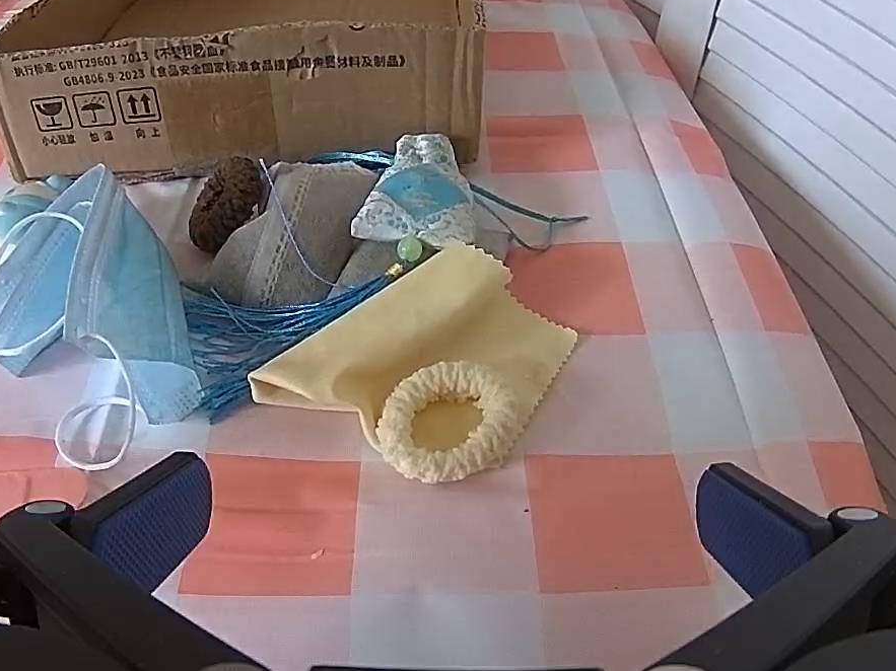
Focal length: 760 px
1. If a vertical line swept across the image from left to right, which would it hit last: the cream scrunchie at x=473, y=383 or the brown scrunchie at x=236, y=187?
the cream scrunchie
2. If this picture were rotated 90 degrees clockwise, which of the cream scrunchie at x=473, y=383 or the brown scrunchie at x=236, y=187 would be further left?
the cream scrunchie
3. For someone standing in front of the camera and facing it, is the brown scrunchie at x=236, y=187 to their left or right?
right
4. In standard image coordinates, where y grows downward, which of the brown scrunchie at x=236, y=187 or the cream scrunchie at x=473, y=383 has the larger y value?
the cream scrunchie
